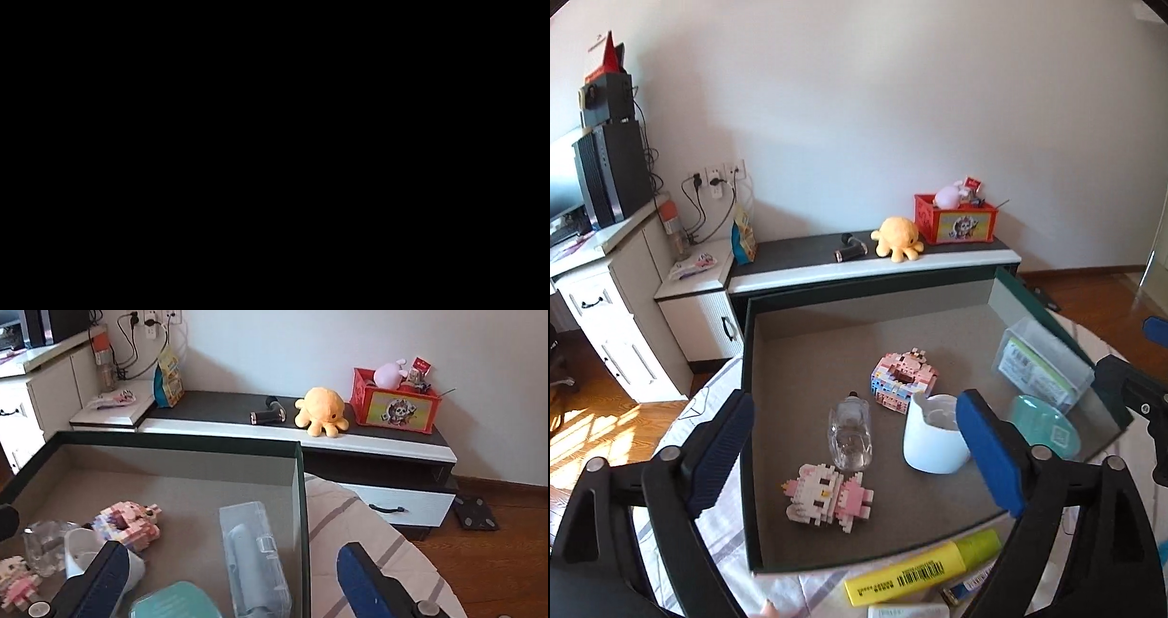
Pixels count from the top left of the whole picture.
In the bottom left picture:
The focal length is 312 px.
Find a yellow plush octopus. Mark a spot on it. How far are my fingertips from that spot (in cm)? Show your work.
Where the fingertips would meet: pixel (233, 551), depth: about 12.9 cm
Yellow plush octopus: pixel (319, 412), depth: about 101.8 cm
Forward = object depth - fingertip depth = 101.8 - 12.9 = 88.9 cm
Right of the fingertips: about 29.9 cm
Down from the fingertips: about -21.4 cm
Total distance = sqrt(forward^2 + right^2 + down^2) = sqrt(88.9^2 + 29.9^2 + (-21.4)^2) = 96.2 cm
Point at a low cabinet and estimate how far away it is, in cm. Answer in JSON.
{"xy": [217, 405], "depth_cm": 122.6}
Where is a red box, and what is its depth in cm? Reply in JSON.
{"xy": [399, 405], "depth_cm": 102.6}
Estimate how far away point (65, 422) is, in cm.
108.3
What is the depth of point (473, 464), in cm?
130.4
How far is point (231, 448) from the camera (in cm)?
31.4
